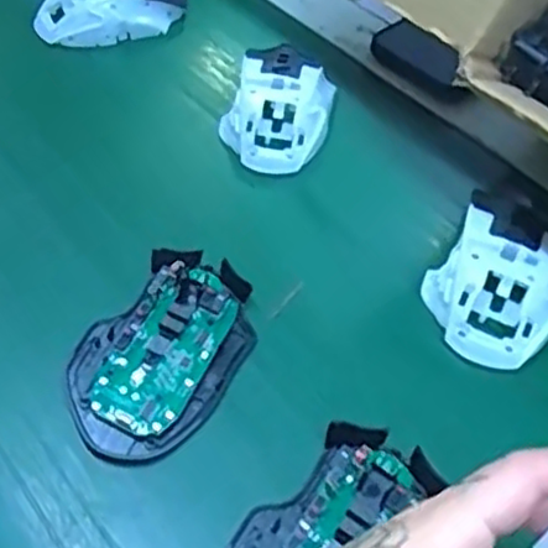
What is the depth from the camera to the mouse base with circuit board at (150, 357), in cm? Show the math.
Edges: (235, 270), (88, 449)
True size parallel to the image plane ≈ 11.8 cm
Size in the image = √((235 - 88)² + (449 - 270)²) = 232 px
Focal length ≈ 780 px
Depth = focal length · true size / size in the image = 780 · 11.8 / 232 = 39.7 cm
